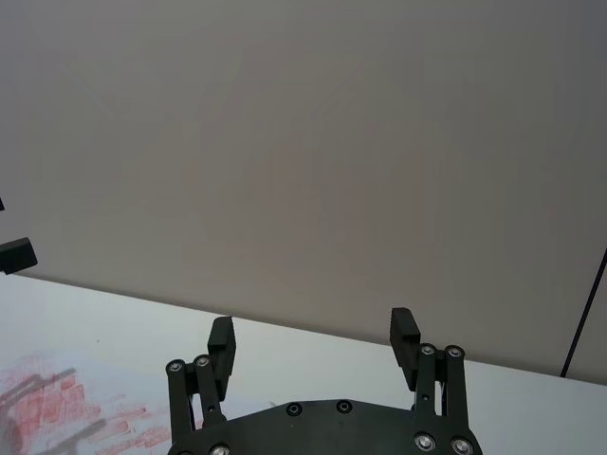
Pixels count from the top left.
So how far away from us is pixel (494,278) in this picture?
37.8 centimetres.
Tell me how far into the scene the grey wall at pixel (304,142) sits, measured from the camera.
35.8 centimetres.
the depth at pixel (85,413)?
32.4 centimetres.
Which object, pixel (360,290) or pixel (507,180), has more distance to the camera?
Pixel (360,290).
